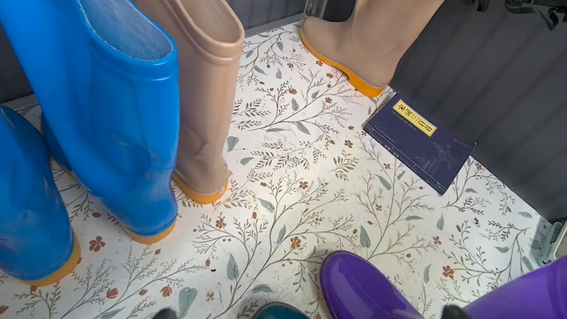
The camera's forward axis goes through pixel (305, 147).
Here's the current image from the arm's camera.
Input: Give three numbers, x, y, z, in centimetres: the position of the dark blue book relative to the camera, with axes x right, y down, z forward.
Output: (23.5, -0.3, 58.2)
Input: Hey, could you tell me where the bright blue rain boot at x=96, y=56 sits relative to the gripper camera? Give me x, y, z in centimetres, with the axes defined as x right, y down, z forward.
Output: (-12.9, -5.3, 18.4)
